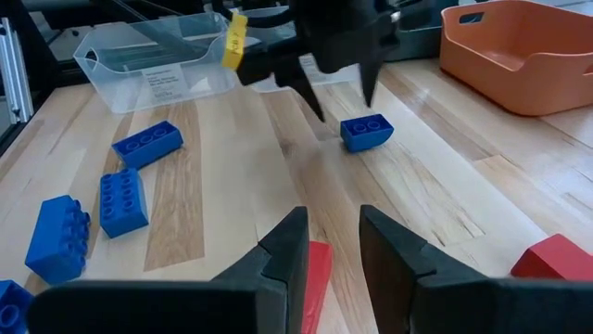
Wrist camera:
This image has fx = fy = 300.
### Once the image is turned upside down by a half-turn rotation, is the red block at (554, 259) on the right or left of the blue block at (56, 253)?
Left.

### If the red block at (554, 259) were knocked straight sideways toward the closer of the photo's left and right edges, which edge would it head for, right or left?
Right.

### Would it be wrong to say the blue block at (56, 253) is in the right half of the picture?
Yes.

